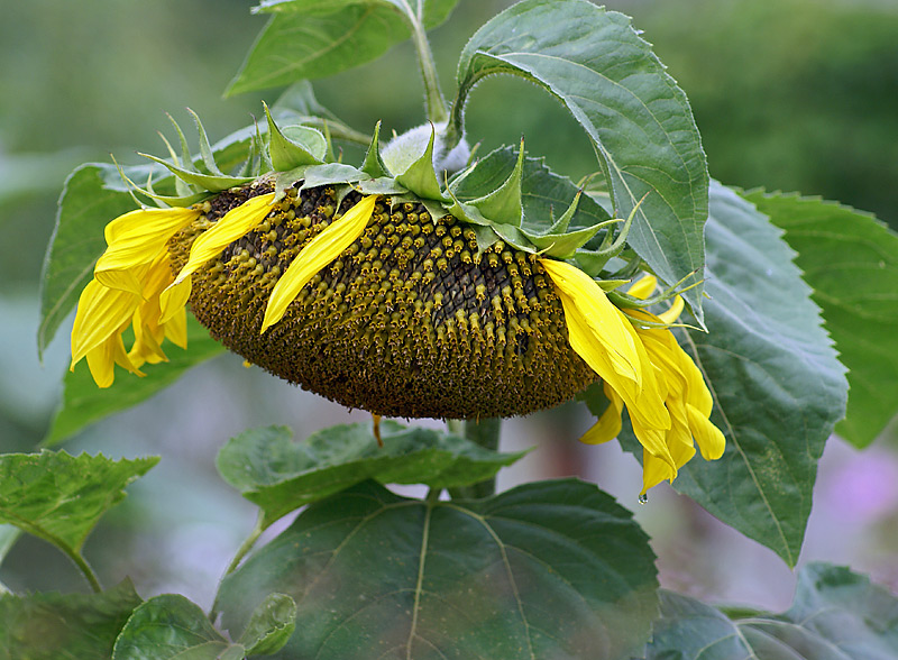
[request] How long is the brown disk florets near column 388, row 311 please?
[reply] 15.8 centimetres
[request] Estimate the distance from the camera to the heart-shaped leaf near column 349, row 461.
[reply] 61.0 centimetres
